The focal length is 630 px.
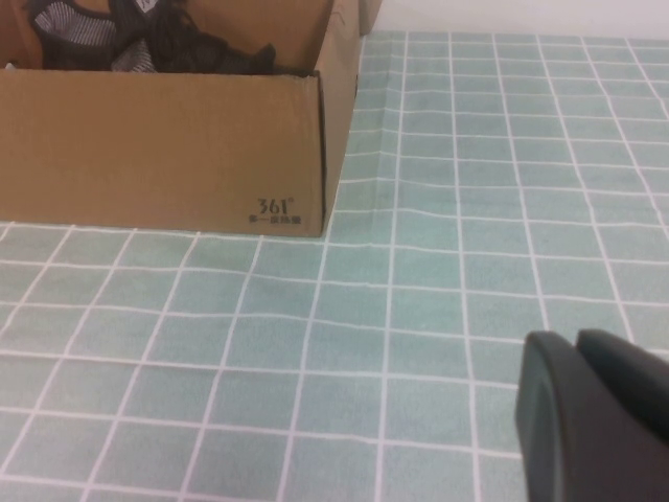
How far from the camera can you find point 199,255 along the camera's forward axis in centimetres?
43.5

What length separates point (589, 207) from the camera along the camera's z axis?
0.460 m

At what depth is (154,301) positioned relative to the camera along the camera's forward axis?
0.402 metres

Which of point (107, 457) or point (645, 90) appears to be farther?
point (645, 90)

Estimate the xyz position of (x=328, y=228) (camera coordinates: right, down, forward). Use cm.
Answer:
(-0.3, -2.6, 45.6)

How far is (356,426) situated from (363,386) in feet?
0.084

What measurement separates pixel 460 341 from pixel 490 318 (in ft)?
0.091

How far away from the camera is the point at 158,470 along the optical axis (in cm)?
31.1

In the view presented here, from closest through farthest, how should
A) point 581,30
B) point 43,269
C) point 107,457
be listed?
point 107,457, point 43,269, point 581,30

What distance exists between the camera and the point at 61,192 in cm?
43.8

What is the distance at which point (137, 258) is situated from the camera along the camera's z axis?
43.7 cm

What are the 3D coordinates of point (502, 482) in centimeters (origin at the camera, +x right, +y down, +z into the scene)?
(8.1, 10.4, 30.5)

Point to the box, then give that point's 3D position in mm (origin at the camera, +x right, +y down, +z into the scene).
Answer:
[157, 145], at (-109, -74, 397)

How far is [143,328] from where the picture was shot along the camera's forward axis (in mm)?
383

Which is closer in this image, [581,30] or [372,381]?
[372,381]

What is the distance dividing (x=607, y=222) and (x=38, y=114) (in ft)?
1.253

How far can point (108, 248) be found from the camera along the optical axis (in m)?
0.442

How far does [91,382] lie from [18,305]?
0.089 m

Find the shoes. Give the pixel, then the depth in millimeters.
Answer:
(137, 38), 527 millimeters
